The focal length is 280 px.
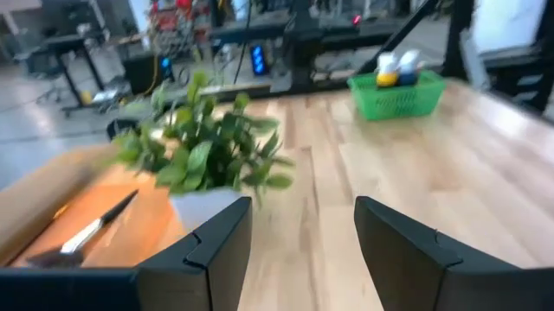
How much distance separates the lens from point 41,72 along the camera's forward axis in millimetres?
3753

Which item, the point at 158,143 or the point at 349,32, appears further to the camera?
the point at 349,32

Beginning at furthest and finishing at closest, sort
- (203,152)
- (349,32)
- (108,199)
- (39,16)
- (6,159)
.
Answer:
(39,16) > (6,159) > (349,32) > (108,199) > (203,152)

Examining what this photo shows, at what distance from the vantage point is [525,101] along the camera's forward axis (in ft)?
2.214

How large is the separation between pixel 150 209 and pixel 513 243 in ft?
1.194

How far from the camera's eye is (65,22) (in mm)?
3571

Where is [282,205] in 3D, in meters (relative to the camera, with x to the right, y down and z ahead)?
(0.004, 0.057, 0.340)

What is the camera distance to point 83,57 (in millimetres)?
3705

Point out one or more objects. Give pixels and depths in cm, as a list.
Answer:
- dark-handled brush [91, 229]: 32.9 cm

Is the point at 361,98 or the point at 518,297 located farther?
the point at 361,98

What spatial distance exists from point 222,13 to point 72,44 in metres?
3.550

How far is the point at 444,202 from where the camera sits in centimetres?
30.7

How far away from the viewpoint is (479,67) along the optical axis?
58.9 cm

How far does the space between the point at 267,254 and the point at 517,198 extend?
0.893ft

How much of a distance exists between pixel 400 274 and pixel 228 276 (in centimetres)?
4.6

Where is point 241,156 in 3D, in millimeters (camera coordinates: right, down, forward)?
(-37, -1, 274)

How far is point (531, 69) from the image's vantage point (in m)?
0.643

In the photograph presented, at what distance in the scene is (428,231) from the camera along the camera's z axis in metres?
0.074
